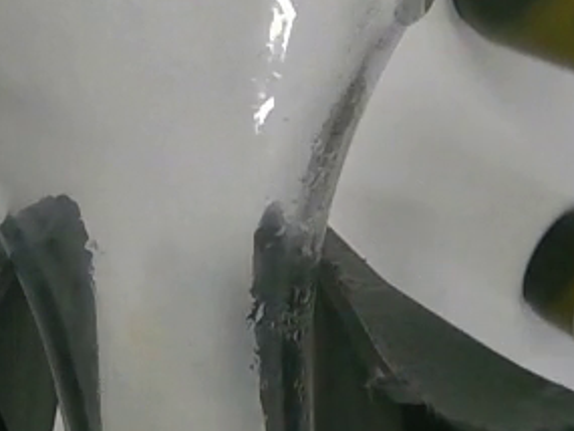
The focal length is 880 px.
* **measured depth of the point at (415, 137) (centimetres):** 38.8
* **the point at (415, 137)–the point at (139, 417) distance (centimetres):** 28.5
* **which farther the point at (43, 248) or the point at (379, 359):** point at (43, 248)
* **further back: the point at (139, 417) or the point at (548, 260):** point at (548, 260)
* **estimated depth of the point at (399, 164) (centimetres):** 38.9
* **estimated depth of the point at (409, 79) (centimetres):** 36.6
